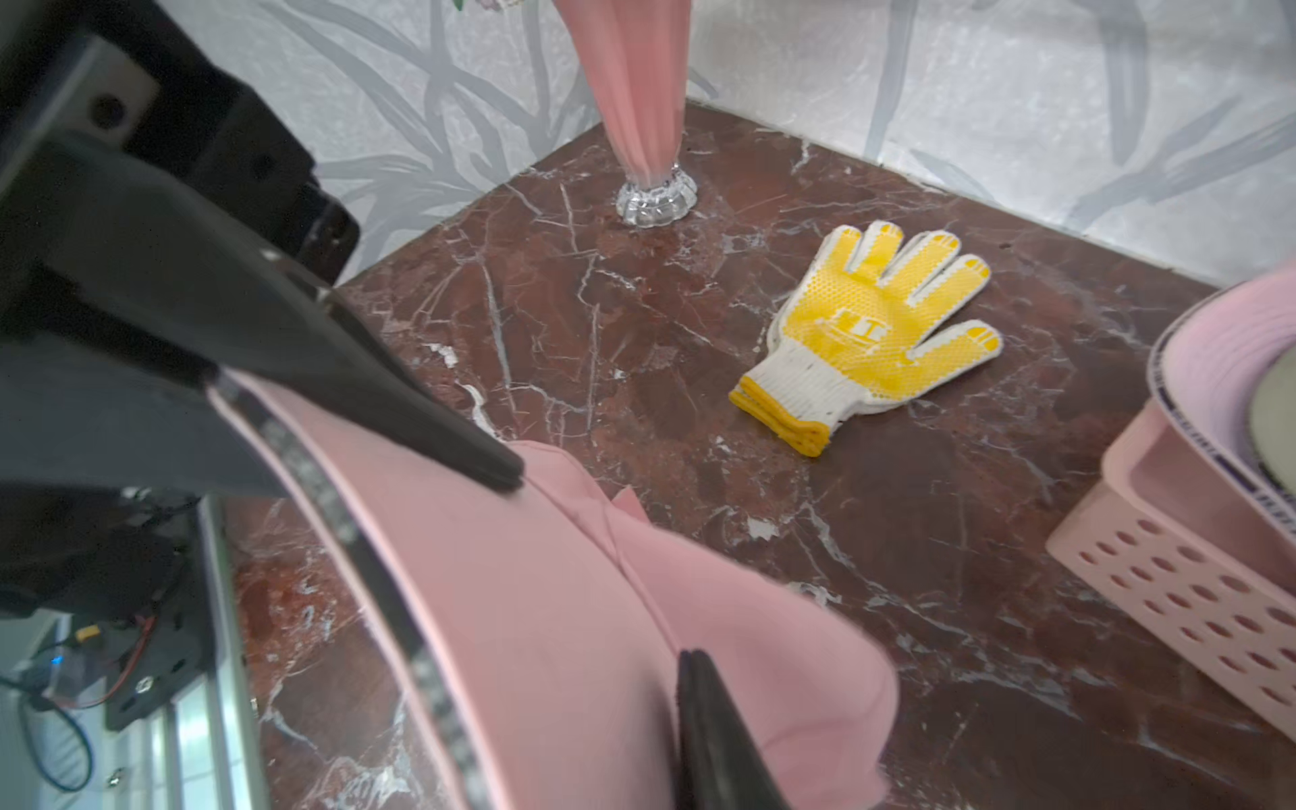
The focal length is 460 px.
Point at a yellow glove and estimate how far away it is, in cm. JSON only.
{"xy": [857, 356], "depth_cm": 34.7}
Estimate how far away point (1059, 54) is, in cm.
36.1
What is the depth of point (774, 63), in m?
0.551
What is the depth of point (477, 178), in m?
0.668
